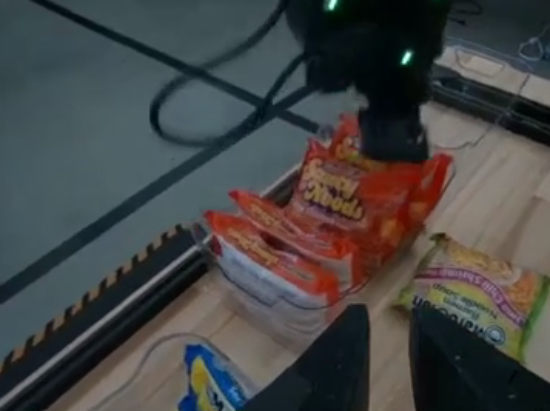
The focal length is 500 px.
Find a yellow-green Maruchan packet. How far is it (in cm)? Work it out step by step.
Position in the image: (486, 291)
Edges: (418, 266), (535, 319)
Span in the image = sqrt((535 - 418)^2 + (319 - 266)^2) = 128 px
True span ≈ 12.8 cm
Distance from the camera = focal length * true span / span in the image = 500 * 12.8 / 128 = 50.0 cm
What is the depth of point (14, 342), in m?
1.408
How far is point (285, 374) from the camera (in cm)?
7.3
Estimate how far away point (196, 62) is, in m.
2.510
